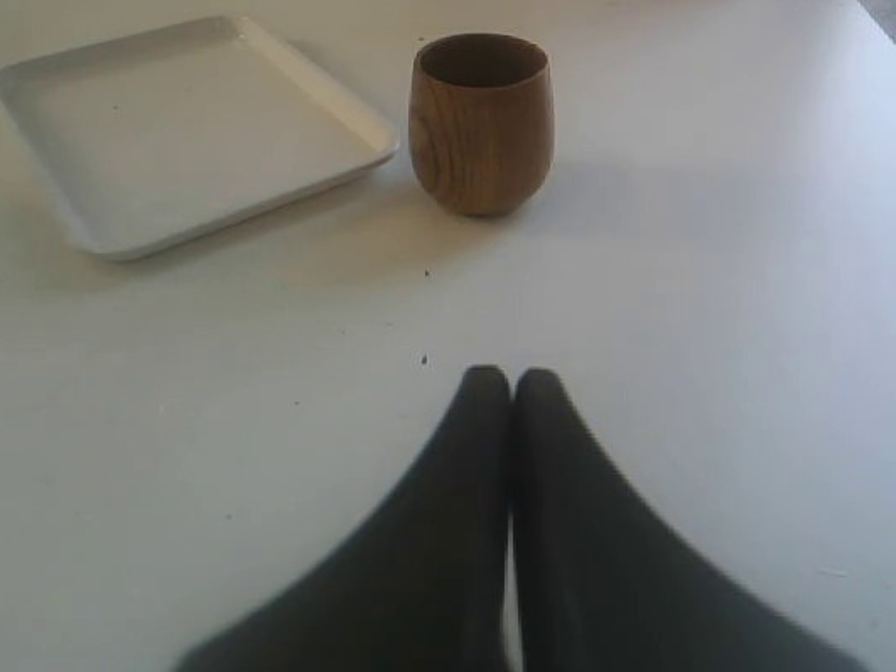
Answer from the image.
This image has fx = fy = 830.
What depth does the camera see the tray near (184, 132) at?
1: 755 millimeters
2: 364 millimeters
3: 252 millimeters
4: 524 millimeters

4

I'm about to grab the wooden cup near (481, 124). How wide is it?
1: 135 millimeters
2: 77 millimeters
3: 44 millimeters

2

